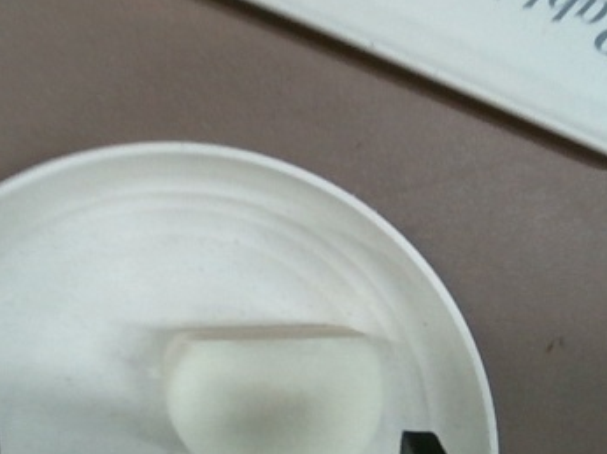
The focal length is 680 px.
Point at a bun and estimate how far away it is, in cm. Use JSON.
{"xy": [272, 400], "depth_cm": 19.0}
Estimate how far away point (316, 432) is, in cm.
19.0
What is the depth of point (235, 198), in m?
0.206
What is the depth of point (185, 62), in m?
0.216
